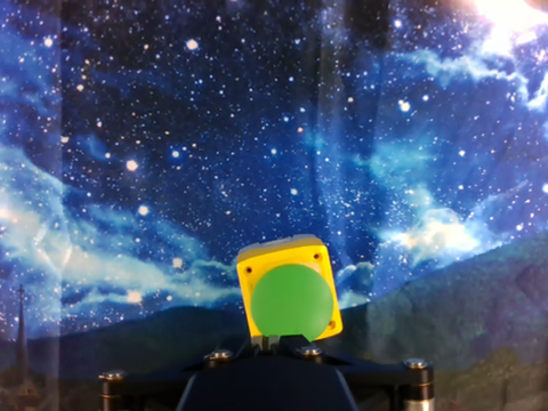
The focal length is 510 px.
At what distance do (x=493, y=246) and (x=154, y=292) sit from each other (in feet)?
0.953

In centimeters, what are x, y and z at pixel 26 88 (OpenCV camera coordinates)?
(-19.8, -9.3, 41.4)

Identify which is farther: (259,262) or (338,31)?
(338,31)

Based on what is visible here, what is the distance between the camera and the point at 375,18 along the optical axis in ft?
1.375

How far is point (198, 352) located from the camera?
0.439 m

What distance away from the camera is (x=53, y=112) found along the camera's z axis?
1.366 ft

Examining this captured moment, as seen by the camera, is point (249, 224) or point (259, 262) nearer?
point (259, 262)

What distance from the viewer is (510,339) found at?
453 millimetres

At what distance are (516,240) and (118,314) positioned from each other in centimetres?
34.4

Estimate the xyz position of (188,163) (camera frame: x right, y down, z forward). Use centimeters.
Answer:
(-7.0, -3.4, 42.3)

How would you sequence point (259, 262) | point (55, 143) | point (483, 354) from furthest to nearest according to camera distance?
point (483, 354)
point (55, 143)
point (259, 262)

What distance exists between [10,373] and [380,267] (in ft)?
1.070

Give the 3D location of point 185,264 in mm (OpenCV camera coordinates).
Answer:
(-74, 49, 431)

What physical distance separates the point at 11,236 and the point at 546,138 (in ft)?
1.476

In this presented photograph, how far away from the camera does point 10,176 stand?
16.48 inches

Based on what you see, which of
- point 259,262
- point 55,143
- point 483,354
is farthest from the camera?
point 483,354

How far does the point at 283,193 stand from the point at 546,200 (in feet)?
0.731

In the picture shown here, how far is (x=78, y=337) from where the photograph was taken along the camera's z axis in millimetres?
433

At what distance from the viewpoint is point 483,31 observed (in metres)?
0.424

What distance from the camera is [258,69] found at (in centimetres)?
41.8

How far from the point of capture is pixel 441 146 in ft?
1.416

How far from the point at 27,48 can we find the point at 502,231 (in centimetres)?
41.7

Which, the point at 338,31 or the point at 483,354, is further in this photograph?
the point at 483,354
